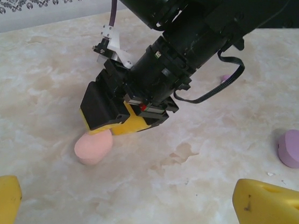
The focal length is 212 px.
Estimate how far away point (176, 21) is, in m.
0.211
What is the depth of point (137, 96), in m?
0.223
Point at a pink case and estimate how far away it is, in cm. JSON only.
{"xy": [93, 149], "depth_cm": 29.4}
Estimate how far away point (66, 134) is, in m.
0.335
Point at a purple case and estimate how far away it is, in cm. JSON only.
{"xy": [290, 149], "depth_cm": 30.9}
